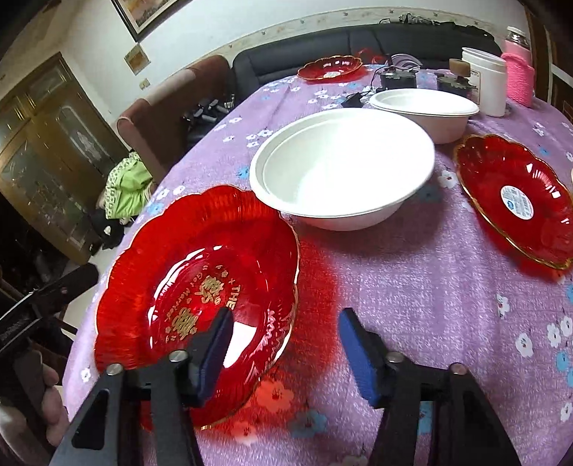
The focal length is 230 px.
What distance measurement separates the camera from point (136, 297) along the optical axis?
0.202 metres

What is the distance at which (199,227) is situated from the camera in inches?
8.58

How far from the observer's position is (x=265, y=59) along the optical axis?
1.183m

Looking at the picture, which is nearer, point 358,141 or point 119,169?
point 358,141

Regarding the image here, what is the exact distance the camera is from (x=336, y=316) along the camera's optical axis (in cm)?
14.4

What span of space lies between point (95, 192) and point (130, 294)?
125.14 inches

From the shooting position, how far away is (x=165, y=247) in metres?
0.214

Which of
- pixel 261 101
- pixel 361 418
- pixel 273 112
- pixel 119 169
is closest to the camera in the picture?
pixel 361 418

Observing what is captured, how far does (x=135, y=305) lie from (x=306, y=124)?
0.264m

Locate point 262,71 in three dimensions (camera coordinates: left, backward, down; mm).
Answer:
(153, -1242, -1082)

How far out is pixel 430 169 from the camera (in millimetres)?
125

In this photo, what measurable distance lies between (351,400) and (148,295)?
216mm

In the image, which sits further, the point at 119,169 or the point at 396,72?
the point at 119,169

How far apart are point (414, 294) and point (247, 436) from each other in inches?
5.89

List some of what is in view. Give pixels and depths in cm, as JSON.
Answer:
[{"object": "lettered red plate", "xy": [169, 255], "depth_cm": 21.6}]

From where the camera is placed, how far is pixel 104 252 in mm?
1966

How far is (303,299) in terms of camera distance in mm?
158

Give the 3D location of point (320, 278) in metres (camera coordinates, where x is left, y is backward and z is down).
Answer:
(-0.025, -0.165, 0.033)
